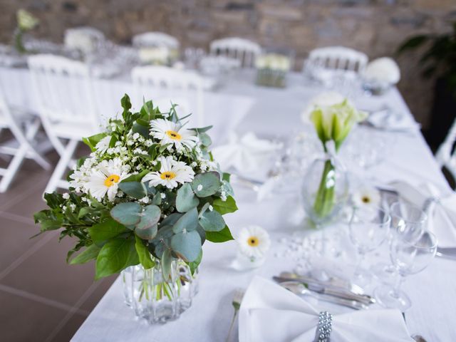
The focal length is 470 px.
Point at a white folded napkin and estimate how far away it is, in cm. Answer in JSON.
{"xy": [246, 154], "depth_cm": 112.4}
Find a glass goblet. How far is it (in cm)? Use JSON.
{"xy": [368, 236], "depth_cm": 82.7}
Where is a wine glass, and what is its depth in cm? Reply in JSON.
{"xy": [406, 266], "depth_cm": 76.6}
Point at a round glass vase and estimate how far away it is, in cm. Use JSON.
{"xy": [159, 291], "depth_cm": 69.6}
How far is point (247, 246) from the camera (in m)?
0.81
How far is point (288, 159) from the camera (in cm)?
113.7
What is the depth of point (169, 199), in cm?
62.3
